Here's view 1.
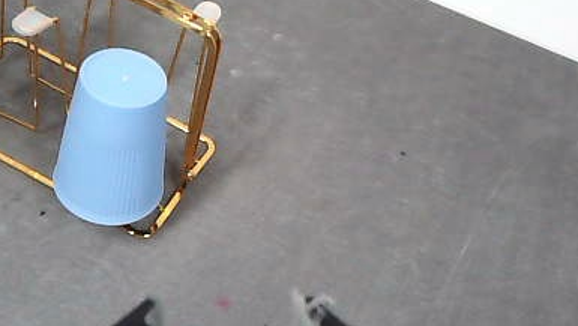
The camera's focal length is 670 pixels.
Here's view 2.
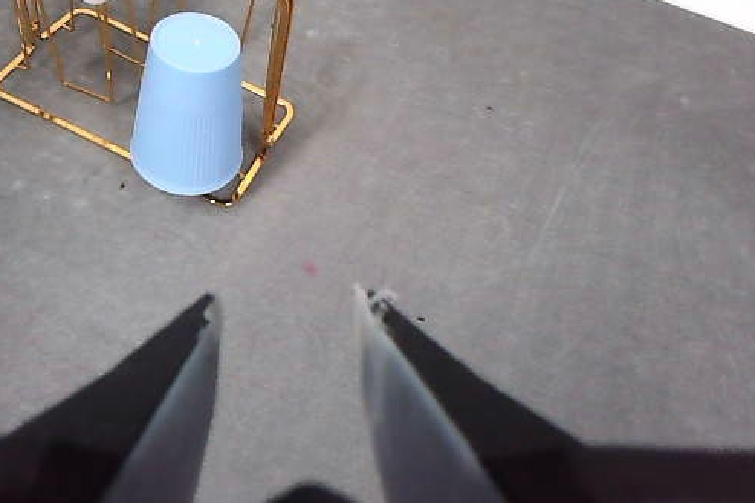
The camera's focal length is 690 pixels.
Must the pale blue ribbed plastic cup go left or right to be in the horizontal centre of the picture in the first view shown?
Right.
